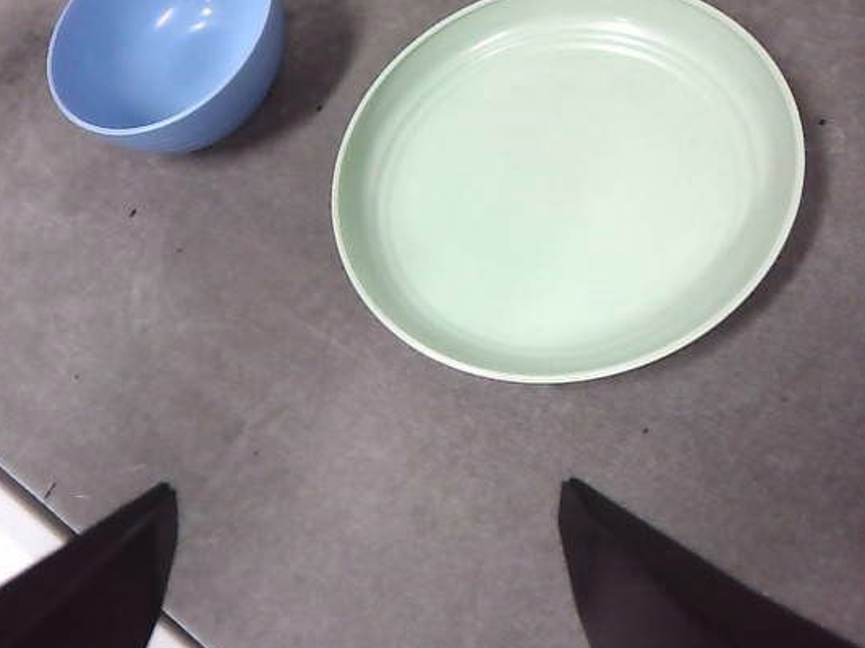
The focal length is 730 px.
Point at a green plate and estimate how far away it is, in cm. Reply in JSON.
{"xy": [569, 174], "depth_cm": 34.5}
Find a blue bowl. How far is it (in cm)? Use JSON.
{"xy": [166, 47], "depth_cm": 44.6}
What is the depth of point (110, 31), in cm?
43.2
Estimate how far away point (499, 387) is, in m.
0.323
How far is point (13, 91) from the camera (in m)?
0.490
